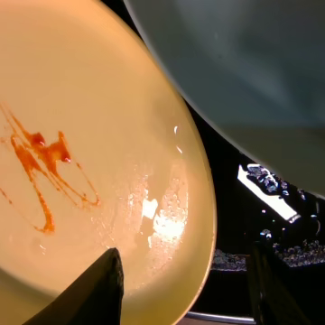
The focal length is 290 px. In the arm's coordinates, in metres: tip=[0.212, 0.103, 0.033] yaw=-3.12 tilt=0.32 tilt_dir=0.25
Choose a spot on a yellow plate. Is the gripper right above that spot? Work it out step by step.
Yellow plate: pixel (28, 154)
Going straight down, the gripper lands at: (198, 219)
Error right in the picture ~ -0.086 m
Error up in the picture ~ 0.012 m
Picture right, in the arm's axes = (cos(yaw), sin(yaw)) = (cos(-3.12), sin(-3.12)) = (-1.000, -0.022)
Picture up, in the arm's axes = (-sin(yaw), cos(yaw)) = (0.022, -1.000)
Move = error right * picture right + error up * picture up = -0.086 * (-1.000, -0.022) + 0.012 * (0.022, -1.000) = (0.086, -0.010) m
New position = tip + move = (0.212, 0.103) + (0.086, -0.010) = (0.298, 0.093) m
Length of the move = sqrt(0.086**2 + (-0.010)**2) = 0.087 m
Lined up (within 0.02 m)? 0.087 >= 0.02, so no
